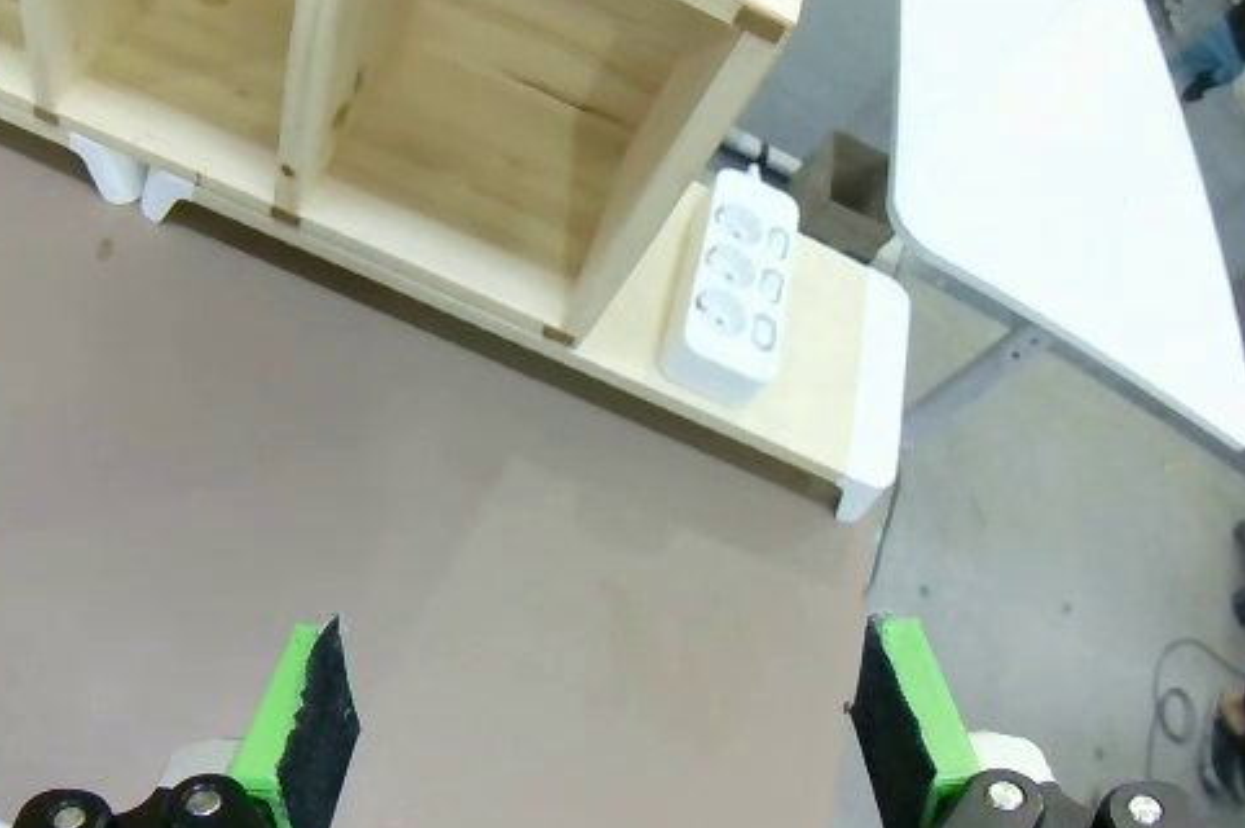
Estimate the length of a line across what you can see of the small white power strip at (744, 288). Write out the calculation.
Physical span: about 7.2 cm
Opposite edges: (689, 273), (787, 301)
Span in the image = sqrt((787 - 689)^2 + (301 - 273)^2) = 102 px
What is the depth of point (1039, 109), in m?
1.127
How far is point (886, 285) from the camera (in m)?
0.739
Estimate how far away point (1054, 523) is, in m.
2.039
